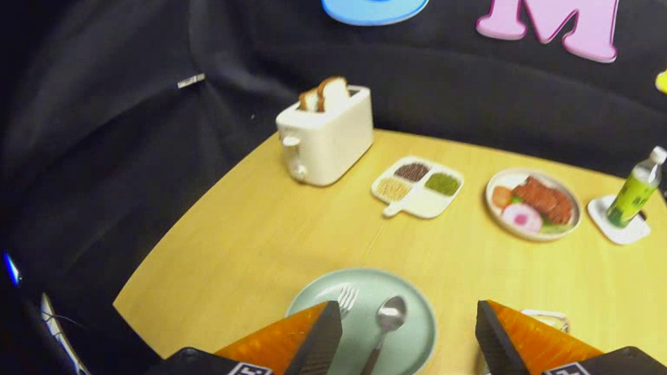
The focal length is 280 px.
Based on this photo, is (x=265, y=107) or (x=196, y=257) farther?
(x=265, y=107)

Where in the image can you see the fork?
(347, 296)

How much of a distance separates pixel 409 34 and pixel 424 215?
485 mm

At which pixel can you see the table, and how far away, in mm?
(244, 246), 500 mm

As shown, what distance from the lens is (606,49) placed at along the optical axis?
0.33 meters

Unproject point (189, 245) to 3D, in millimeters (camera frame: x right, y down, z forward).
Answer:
(-305, 127, 520)

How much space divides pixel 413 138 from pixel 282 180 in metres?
0.37

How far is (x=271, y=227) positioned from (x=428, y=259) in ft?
0.97

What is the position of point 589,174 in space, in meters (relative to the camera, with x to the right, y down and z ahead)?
(0.633, -0.046, 0.497)

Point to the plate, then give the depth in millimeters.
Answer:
(409,358), 282 millimeters

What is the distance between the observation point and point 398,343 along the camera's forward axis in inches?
11.98

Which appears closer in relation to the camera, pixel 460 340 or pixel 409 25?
pixel 460 340

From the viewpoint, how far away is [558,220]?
376 millimetres

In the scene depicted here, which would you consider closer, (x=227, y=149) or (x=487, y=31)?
(x=487, y=31)

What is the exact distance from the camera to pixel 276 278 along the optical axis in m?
0.43

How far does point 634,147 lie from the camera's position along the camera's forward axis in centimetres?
42.4

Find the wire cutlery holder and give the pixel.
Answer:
(548, 319)

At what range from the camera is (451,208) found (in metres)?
0.50

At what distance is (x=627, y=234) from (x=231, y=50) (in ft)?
3.97

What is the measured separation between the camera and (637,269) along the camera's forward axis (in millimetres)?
256

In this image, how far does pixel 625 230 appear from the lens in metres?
0.32
